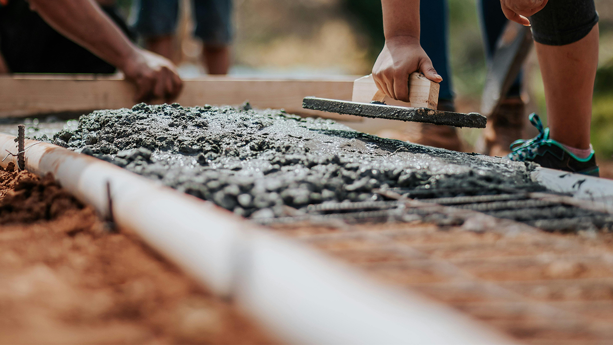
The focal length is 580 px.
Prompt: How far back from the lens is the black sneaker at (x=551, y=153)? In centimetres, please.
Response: 105.5 cm.

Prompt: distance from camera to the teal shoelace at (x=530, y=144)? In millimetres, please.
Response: 1081 mm.

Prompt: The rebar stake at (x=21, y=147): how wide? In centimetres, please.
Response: 1.1 cm.

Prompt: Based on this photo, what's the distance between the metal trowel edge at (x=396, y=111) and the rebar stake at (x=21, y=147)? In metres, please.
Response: 0.601 m.

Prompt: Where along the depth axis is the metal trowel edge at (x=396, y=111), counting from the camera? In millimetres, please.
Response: 987 mm.

